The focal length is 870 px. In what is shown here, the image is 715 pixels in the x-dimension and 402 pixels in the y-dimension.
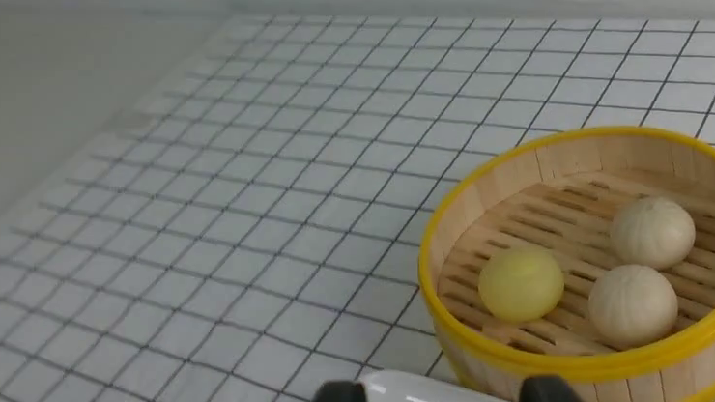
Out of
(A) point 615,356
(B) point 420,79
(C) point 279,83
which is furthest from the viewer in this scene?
(C) point 279,83

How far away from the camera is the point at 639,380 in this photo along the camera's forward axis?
18.81 inches

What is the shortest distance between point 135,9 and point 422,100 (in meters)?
0.625

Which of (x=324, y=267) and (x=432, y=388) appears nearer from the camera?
(x=432, y=388)

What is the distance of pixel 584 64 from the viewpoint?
82.2 centimetres

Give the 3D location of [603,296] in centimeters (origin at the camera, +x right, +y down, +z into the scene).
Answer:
(14.9, 5.8, 52.2)

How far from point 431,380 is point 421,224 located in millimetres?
190

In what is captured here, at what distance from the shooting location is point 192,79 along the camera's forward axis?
1.070 m

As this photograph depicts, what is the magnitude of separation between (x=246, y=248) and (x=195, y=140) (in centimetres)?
22.2

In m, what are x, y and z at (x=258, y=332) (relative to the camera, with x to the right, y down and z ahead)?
(-0.077, 0.103, 0.684)

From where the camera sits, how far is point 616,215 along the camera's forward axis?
57.3 cm

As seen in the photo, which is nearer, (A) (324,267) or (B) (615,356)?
(B) (615,356)

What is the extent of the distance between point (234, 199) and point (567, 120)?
0.319m

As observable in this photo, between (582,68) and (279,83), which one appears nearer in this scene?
(582,68)

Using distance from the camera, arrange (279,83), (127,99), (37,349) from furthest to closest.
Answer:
1. (127,99)
2. (279,83)
3. (37,349)

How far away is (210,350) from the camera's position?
0.688 m

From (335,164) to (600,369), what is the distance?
1.338 ft

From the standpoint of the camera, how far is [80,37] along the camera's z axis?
1.299 meters

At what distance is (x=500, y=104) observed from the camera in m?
0.817

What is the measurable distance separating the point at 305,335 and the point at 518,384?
0.674 feet

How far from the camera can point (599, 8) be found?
879 millimetres

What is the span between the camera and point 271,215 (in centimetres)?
79.9

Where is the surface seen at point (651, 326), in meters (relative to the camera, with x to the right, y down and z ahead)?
(0.172, 0.073, 0.503)
